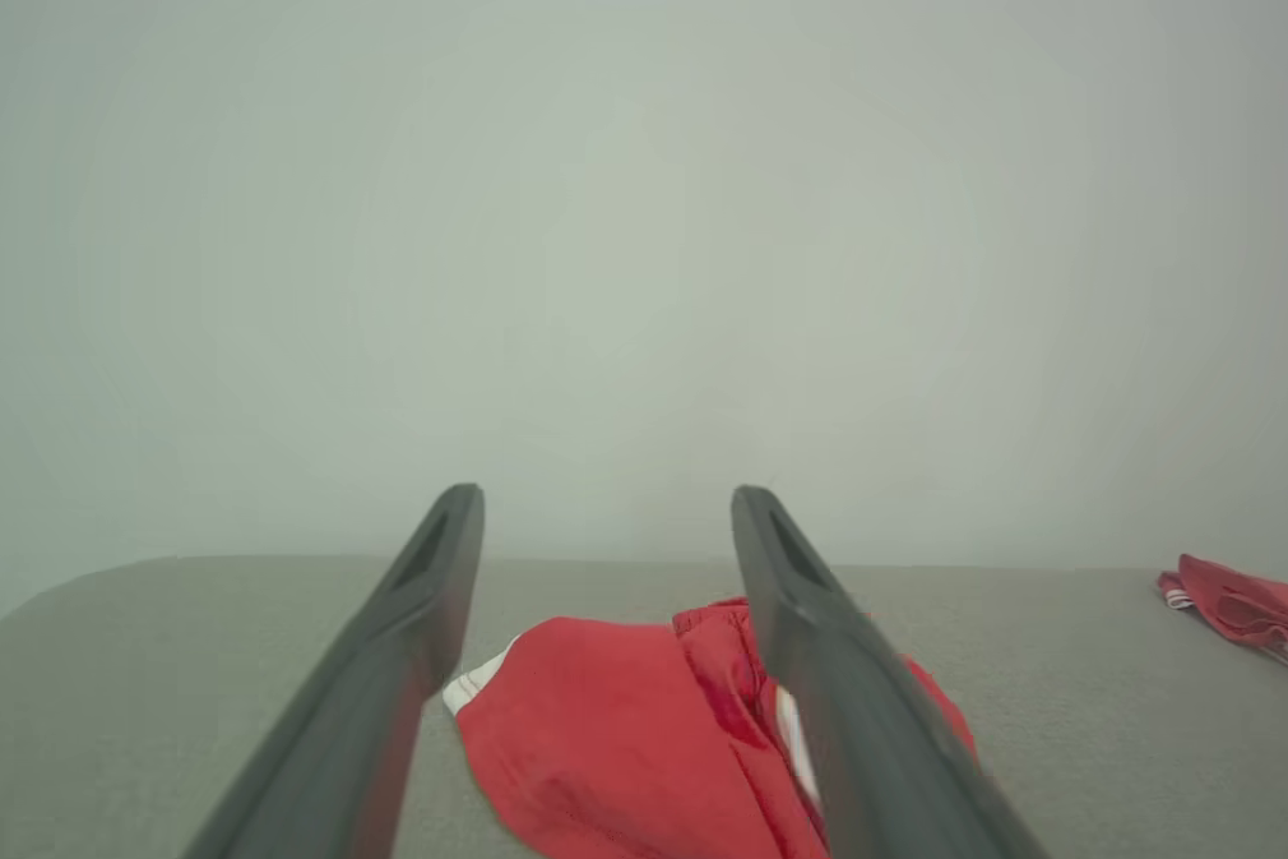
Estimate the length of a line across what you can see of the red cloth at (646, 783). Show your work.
True size: about 11.6 cm
Edges: (509, 828), (778, 741)
Size in pixels = sqrt((778 - 509)^2 + (828 - 741)^2) = 283 px
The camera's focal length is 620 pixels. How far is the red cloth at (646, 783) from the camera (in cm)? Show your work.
Depth = focal length * true size / size in pixels = 620 * 11.6 / 283 = 25.4 cm
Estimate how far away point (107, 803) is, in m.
0.254
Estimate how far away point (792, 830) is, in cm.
22.5
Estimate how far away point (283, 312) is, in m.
0.560
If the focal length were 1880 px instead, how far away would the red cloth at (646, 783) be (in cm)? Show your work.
Depth = focal length * true size / size in pixels = 1880 * 11.6 / 283 = 77.1 cm
